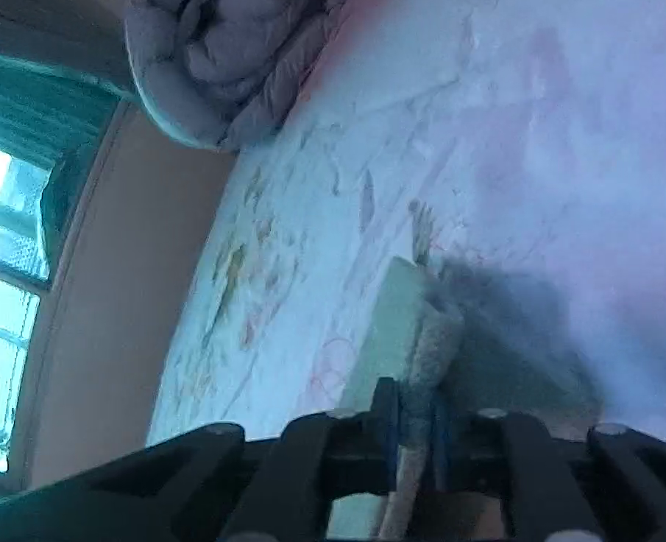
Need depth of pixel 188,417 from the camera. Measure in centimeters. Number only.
78.0

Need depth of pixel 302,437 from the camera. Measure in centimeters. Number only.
9.1

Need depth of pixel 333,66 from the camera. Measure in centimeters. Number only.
70.4

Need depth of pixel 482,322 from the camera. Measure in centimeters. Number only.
21.5

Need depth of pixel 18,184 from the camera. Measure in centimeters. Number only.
182.6

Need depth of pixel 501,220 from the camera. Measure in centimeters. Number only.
23.0

